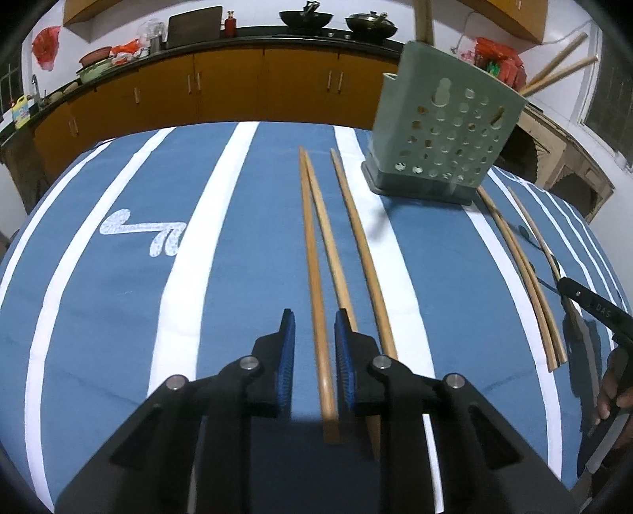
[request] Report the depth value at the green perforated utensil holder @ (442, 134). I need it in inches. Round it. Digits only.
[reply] 7
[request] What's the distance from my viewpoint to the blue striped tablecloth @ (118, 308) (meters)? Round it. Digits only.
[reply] 0.12
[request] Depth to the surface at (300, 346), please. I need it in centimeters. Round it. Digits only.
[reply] 12
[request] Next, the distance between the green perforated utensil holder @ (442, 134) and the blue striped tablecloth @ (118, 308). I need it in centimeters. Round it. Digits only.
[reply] 28
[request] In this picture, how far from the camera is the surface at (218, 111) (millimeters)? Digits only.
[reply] 1123
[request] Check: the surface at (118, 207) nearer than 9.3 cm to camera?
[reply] No.
